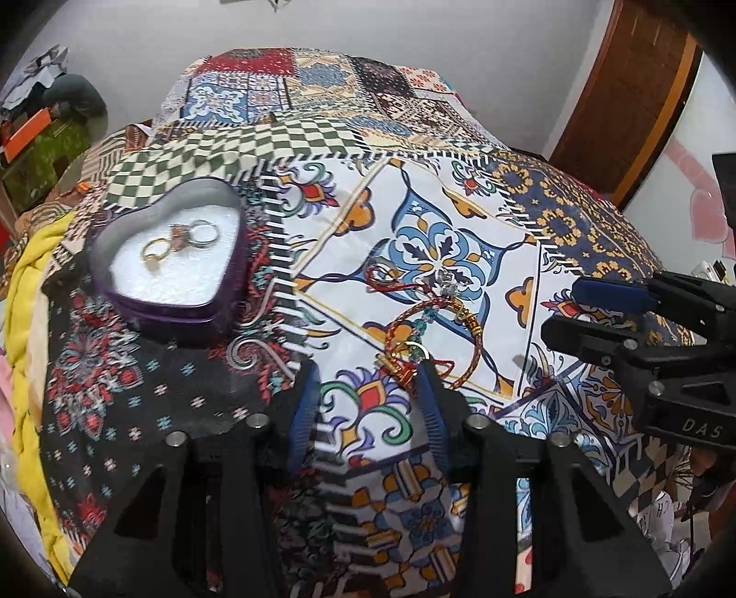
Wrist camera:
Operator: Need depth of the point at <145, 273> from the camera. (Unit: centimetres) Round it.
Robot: About 11 cm
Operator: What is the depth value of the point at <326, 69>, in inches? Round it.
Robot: About 20 in
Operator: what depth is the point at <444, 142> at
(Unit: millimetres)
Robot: About 261 mm
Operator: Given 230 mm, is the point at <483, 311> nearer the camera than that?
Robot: Yes
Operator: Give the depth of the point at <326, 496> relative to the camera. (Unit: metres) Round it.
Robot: About 0.09 m
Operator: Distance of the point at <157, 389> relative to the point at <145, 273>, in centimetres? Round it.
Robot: About 6 cm
